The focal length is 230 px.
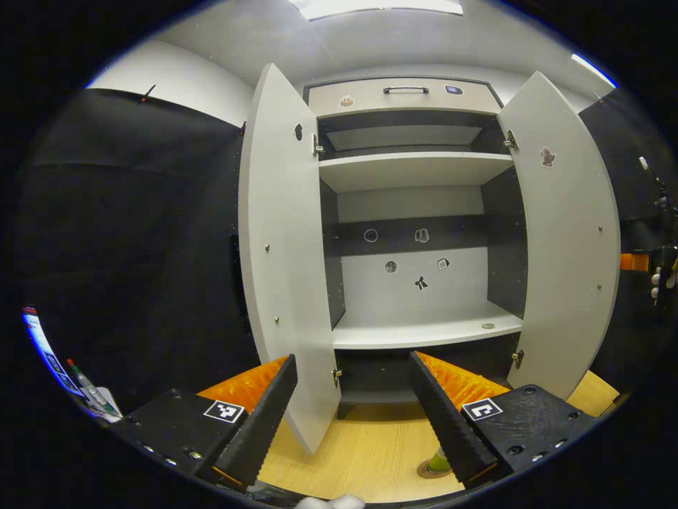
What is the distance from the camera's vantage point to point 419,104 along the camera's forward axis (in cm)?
39.9

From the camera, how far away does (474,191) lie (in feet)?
2.038

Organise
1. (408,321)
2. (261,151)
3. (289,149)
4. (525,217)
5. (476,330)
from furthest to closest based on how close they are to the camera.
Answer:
(408,321) > (476,330) > (525,217) > (289,149) > (261,151)

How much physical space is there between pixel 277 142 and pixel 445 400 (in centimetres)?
34.6

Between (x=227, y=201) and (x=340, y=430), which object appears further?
(x=227, y=201)

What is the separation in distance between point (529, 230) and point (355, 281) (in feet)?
1.749

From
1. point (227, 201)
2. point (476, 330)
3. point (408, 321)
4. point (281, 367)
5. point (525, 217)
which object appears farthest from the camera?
point (227, 201)

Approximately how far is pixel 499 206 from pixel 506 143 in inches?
8.33

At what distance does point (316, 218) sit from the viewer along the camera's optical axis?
16.76 inches

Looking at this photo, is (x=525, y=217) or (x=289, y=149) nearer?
(x=289, y=149)

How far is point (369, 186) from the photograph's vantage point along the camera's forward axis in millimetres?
642

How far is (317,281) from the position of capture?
409mm

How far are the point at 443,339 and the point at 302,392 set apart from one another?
1.052ft

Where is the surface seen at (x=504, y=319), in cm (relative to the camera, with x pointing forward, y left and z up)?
(44.5, -41.6, -18.6)

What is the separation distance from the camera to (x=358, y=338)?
0.489 meters

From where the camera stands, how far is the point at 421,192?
0.654 meters

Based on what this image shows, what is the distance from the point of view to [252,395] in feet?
0.297

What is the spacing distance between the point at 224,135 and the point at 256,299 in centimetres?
109.8

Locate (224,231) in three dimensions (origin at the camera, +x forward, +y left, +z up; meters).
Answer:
(0.944, 0.524, 0.119)

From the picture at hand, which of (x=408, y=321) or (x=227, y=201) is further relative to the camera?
(x=227, y=201)

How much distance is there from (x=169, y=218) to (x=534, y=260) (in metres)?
1.117

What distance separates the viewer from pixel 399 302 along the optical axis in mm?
704

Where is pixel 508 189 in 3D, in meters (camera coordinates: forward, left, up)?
(0.435, -0.422, 0.192)
